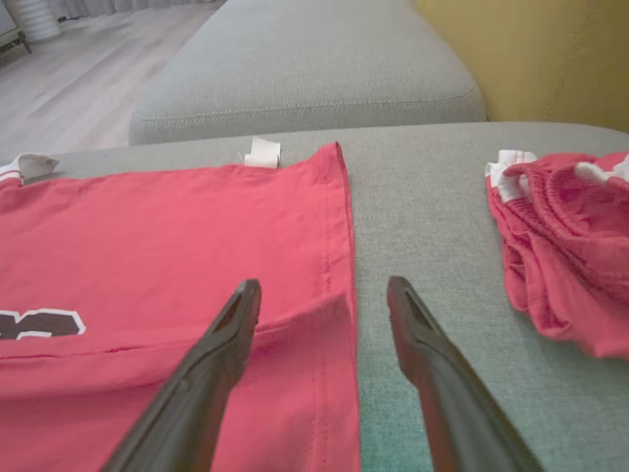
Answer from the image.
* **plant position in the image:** not in this picture
* **the surface at (x=445, y=233) compared to the surface at (x=366, y=109), nearer:** the surface at (x=445, y=233)
* **extra depth of the surface at (x=344, y=123) over the garment seen at (x=160, y=223):** 24.5 cm
